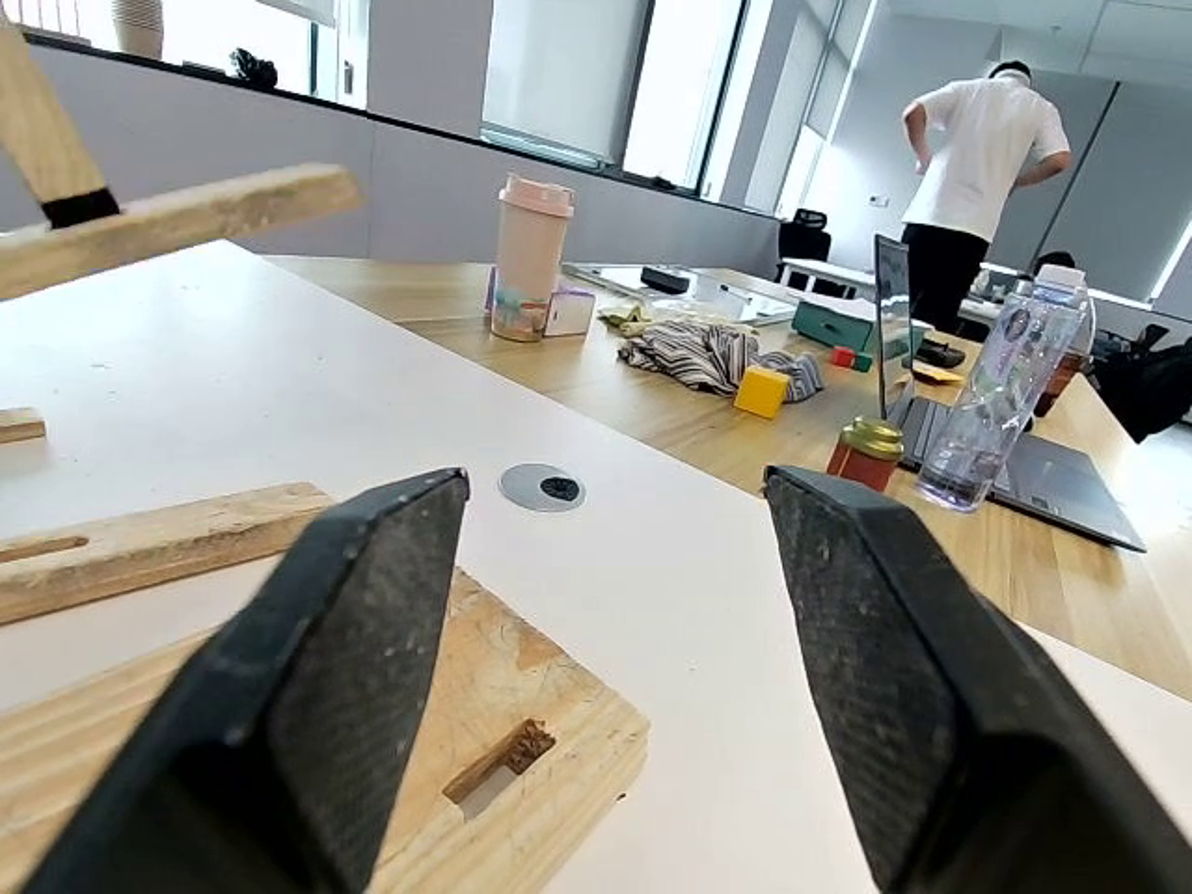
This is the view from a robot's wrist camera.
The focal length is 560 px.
Question: real length of the cup at <535, 209> (meters)? Number only.
Answer: 0.181

Question: Estimate depth: the bottle at <1036, 325>. (Unit: meters) Number only.
Answer: 0.484

Question: Estimate the camera's range to the cup at <535, 209>. (Unit: meters) Number only.
Answer: 0.655

Question: Tell me if the cup at <535, 209> would slide into a 0.14 metres opening without touching the sides.
Answer: Yes.

